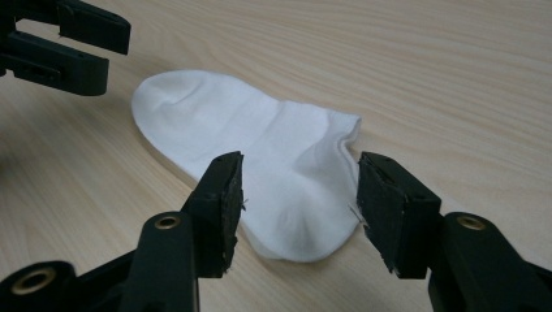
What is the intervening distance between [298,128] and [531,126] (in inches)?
5.47

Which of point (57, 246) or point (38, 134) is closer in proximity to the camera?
point (57, 246)

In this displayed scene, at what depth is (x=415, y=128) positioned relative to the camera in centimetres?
18.0

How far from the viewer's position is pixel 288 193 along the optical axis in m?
0.161

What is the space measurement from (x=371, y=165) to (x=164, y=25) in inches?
11.58

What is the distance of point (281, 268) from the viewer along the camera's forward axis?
145mm

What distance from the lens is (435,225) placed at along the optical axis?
67 mm

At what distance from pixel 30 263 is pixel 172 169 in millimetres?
99

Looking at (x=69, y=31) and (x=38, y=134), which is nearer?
(x=69, y=31)

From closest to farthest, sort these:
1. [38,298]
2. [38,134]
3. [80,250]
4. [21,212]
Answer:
[38,298] < [80,250] < [21,212] < [38,134]

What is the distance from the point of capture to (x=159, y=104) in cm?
21.8

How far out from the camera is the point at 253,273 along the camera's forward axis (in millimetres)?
146

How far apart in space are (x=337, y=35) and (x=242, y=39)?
86mm

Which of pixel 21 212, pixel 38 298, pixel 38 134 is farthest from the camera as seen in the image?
pixel 38 134

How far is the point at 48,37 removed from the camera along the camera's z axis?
12.76 inches

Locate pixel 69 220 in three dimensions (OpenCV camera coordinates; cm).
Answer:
(-13.4, 4.2, 18.3)

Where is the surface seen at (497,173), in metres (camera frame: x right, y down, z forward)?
(0.123, 0.010, 0.155)

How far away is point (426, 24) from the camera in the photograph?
0.765 feet

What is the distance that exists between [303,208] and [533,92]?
0.549ft

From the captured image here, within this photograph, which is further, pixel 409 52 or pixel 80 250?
pixel 409 52

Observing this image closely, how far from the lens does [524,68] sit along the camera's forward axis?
19.3 cm

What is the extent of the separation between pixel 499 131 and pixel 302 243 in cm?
13.7

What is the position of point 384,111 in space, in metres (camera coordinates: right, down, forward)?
(0.074, -0.030, 0.191)
